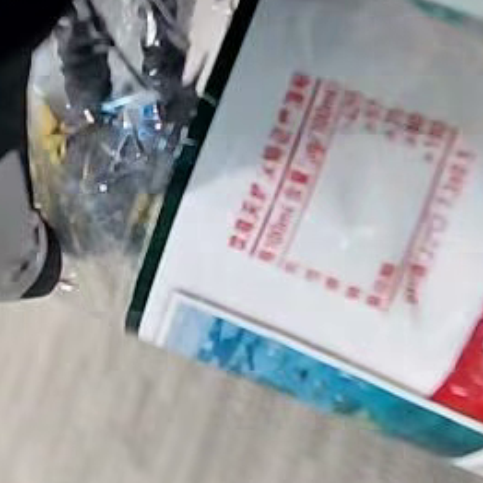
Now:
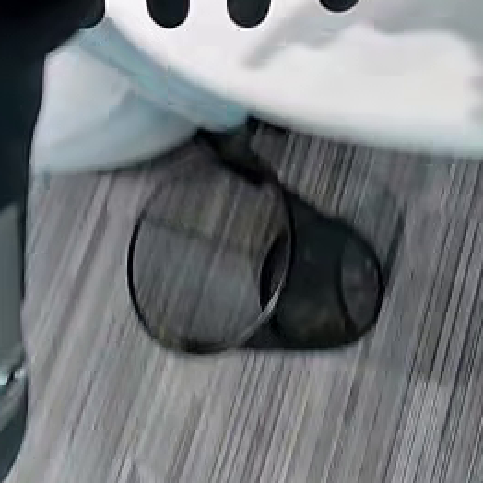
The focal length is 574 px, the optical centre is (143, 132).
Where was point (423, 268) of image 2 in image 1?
out of view
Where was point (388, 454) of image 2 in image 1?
out of view
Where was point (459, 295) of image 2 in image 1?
out of view
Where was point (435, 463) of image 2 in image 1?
out of view
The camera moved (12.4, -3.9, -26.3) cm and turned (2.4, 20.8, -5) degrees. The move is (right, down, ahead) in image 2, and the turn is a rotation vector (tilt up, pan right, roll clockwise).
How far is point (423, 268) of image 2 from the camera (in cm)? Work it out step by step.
Match in image 1: out of view, so can't triangulate
Depth by eye ≈ 68.9 cm
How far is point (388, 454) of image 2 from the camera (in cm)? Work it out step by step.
Match in image 1: out of view, so can't triangulate
Depth by eye ≈ 65.0 cm
